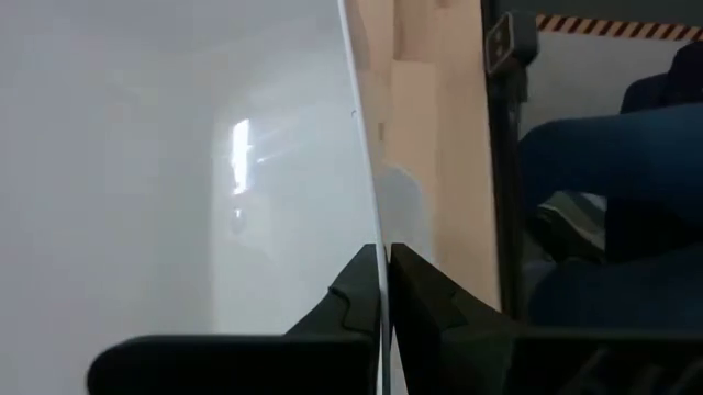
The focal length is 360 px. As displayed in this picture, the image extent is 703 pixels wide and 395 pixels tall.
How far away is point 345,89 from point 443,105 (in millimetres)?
164

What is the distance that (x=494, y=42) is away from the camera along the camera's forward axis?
35.0cm

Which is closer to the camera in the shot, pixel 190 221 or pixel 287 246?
pixel 287 246

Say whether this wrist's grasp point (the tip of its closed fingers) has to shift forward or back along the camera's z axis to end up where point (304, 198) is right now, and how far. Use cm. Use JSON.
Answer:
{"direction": "forward", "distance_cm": 12.1}

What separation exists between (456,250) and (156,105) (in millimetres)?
274

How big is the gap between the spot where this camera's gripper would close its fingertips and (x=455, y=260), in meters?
0.22

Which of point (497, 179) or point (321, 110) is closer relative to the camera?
point (321, 110)

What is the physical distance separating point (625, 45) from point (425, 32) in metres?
1.63

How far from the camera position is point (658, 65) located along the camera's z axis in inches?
58.23

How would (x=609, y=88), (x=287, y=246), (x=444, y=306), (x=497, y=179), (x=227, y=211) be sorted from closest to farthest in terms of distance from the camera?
(x=444, y=306) → (x=287, y=246) → (x=227, y=211) → (x=497, y=179) → (x=609, y=88)

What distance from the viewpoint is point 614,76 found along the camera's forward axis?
4.760 ft

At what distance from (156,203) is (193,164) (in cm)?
4.1

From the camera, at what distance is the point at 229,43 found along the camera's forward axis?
255 millimetres

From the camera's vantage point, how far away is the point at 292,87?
0.795 ft

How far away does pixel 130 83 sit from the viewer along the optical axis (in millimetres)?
269

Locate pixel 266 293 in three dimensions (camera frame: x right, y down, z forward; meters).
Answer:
(-0.057, 0.060, 0.230)

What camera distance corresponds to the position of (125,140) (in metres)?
0.27

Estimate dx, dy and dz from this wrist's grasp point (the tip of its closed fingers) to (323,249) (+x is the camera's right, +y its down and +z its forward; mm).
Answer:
(-29, 11, 109)

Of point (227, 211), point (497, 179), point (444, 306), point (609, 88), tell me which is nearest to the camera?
point (444, 306)

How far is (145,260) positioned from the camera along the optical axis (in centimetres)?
25.9

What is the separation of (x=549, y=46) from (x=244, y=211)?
5.370ft

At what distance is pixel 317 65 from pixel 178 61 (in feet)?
0.37

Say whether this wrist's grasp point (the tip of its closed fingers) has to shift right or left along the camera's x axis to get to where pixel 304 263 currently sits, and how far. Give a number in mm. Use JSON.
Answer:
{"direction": "left", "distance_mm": 41}

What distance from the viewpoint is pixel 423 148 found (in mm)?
343

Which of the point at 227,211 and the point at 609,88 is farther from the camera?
the point at 609,88

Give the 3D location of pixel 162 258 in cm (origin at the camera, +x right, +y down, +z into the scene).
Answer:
(-14.1, 4.2, 25.9)

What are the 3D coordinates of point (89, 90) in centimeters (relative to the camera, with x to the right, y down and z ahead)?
(-20.0, -8.3, 26.5)
